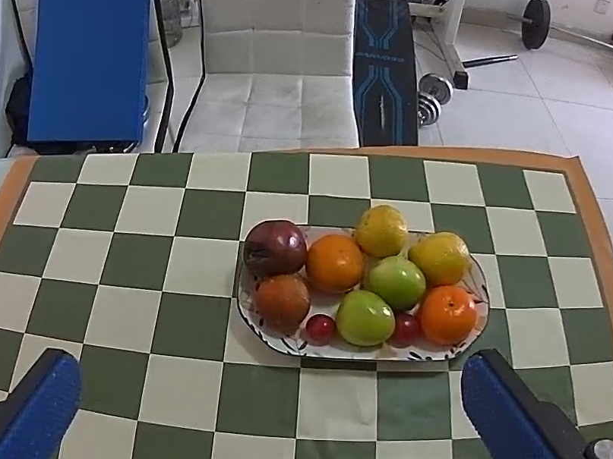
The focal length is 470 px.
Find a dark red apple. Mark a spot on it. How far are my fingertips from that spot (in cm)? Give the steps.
Where the fingertips would meet: at (267, 337), depth: about 13.1 cm
Dark red apple: at (275, 246), depth: about 46.1 cm
Ahead = object depth - fingertip depth = 46.1 - 13.1 = 33.0 cm
Right of the fingertips: about 0.7 cm
Down from the fingertips: about -0.5 cm
Distance = sqrt(ahead^2 + right^2 + down^2) = sqrt(33.0^2 + 0.7^2 + (-0.5)^2) = 33.0 cm
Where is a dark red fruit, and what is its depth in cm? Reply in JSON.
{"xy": [322, 328], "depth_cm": 45.7}
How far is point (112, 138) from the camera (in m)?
1.036
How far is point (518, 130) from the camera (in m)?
1.712
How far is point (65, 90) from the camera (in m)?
1.011
